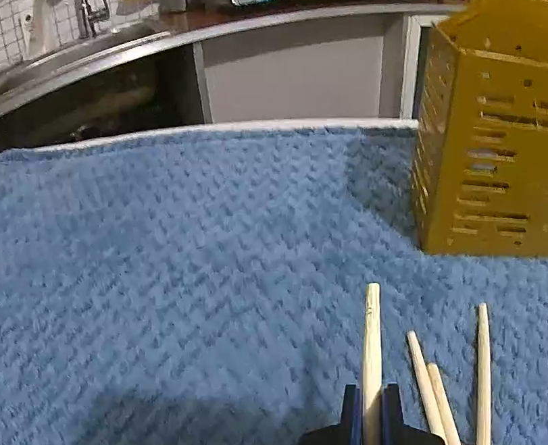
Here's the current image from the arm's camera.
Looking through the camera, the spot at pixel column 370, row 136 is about 14.4 inches away.
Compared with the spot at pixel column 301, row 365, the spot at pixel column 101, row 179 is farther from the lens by 6.7 inches.
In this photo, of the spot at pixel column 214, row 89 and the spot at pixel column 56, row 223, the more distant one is the spot at pixel column 214, row 89.
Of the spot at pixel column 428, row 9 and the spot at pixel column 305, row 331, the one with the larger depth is the spot at pixel column 428, row 9.
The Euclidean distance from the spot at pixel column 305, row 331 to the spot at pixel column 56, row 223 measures 9.4 inches.
